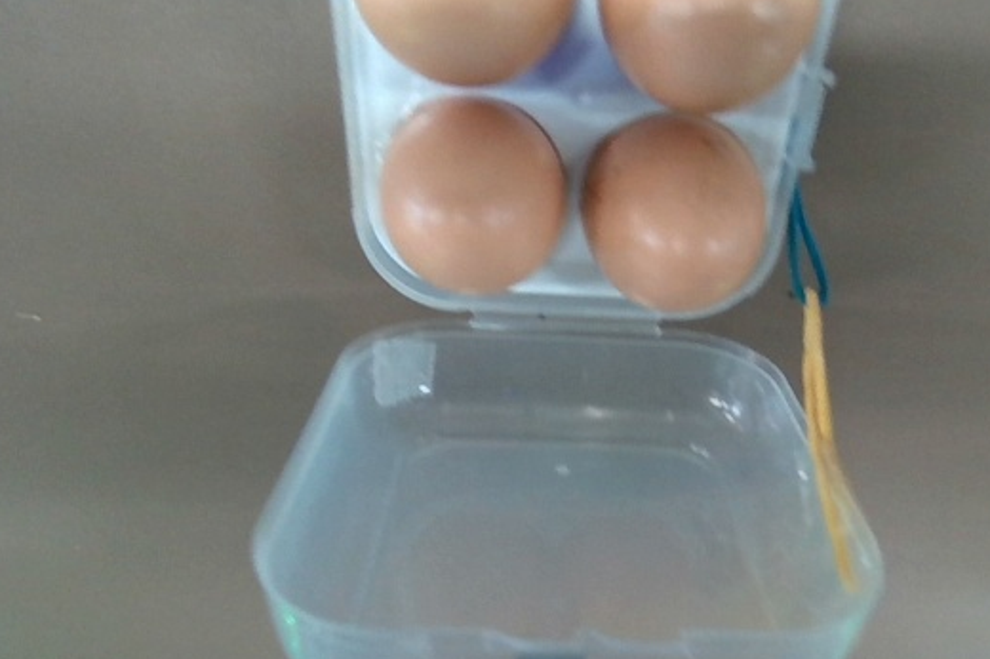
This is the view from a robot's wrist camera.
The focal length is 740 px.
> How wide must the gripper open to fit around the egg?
40 millimetres
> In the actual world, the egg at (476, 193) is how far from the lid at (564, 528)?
96 millimetres
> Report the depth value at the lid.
207 millimetres
